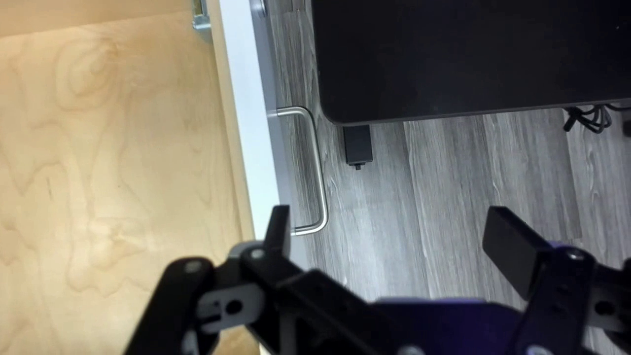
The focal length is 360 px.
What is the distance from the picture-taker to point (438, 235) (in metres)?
1.06

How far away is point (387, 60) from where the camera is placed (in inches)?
11.42

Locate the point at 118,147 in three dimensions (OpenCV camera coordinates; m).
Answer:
(-0.183, -0.028, 0.331)

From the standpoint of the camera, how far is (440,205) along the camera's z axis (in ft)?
3.48

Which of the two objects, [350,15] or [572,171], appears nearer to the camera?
[350,15]

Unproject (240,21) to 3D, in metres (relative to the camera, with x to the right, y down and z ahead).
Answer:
(-0.050, -0.100, 0.232)

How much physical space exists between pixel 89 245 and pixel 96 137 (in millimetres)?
100

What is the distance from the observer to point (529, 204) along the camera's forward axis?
1074 millimetres

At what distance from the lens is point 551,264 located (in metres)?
0.11

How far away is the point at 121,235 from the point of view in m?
0.33

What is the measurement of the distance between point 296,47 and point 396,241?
635 millimetres

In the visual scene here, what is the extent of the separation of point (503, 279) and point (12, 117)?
3.836 ft

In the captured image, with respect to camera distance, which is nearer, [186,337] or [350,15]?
[186,337]

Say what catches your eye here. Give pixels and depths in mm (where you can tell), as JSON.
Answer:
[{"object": "looped black cable", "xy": [594, 121]}, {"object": "grey wood-grain floor", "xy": [458, 187], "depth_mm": 1062}]

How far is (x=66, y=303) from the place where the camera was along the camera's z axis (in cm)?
33.3

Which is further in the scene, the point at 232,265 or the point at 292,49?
the point at 292,49

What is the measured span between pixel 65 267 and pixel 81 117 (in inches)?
5.45

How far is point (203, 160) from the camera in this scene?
0.33 metres
